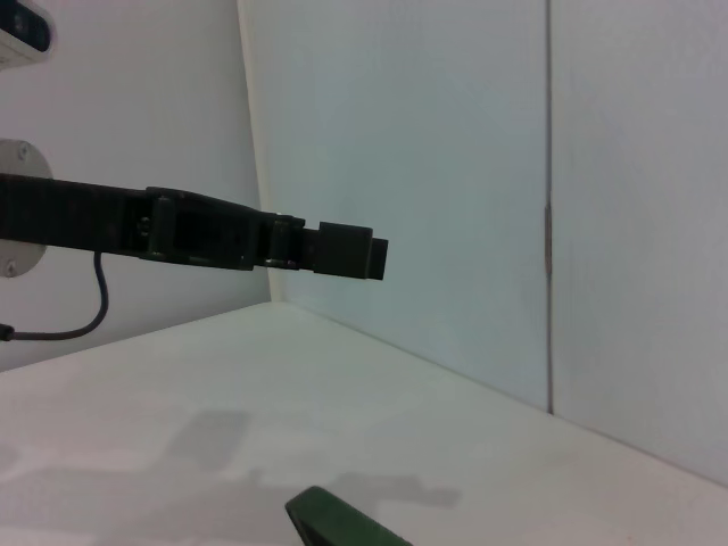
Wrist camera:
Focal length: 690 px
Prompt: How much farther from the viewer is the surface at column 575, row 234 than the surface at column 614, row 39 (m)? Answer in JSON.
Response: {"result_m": 0.060}

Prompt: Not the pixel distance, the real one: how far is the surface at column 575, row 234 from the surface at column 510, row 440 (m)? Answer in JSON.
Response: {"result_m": 0.146}

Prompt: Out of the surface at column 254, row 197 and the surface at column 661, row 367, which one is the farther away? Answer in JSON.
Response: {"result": "surface at column 254, row 197"}

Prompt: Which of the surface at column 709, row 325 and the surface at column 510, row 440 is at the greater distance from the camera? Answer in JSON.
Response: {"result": "surface at column 510, row 440"}

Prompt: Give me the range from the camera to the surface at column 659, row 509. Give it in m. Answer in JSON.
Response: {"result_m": 0.393}

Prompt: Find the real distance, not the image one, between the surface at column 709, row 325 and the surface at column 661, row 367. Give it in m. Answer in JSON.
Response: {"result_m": 0.045}

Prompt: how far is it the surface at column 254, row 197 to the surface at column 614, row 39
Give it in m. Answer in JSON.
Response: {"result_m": 0.438}

